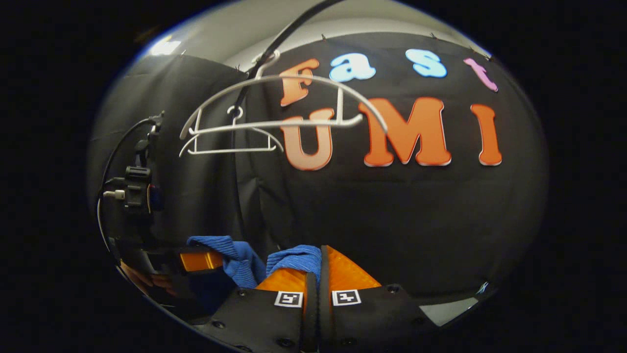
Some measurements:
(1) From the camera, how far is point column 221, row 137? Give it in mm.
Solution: Around 702 millimeters.
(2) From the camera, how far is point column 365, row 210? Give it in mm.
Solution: Around 624 millimeters.
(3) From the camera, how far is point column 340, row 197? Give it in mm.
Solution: Around 670 millimeters.
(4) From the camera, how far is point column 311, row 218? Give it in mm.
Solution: Around 784 millimeters.
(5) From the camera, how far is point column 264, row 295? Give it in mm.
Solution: Around 62 millimeters.
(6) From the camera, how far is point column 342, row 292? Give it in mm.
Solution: Around 68 millimeters.
